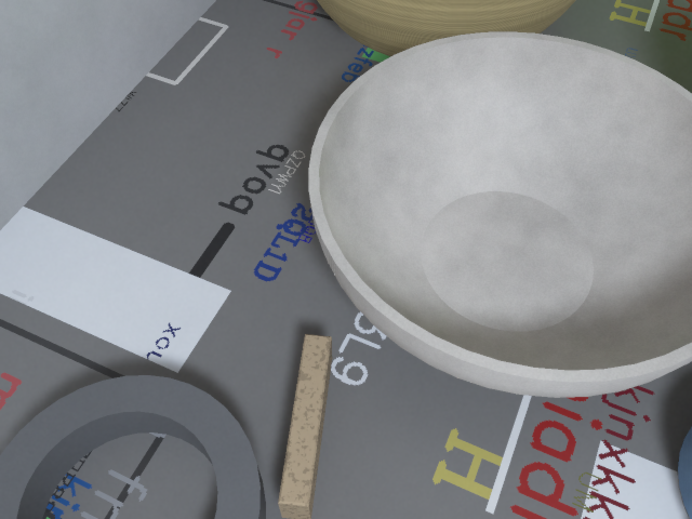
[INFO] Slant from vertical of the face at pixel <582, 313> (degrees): 62
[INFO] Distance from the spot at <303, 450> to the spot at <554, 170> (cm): 20.7
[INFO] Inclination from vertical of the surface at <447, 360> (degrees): 4
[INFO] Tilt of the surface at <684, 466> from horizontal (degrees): 90
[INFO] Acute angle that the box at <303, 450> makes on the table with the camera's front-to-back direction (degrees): 6
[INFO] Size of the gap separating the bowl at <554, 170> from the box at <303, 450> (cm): 2.1
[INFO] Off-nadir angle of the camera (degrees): 35
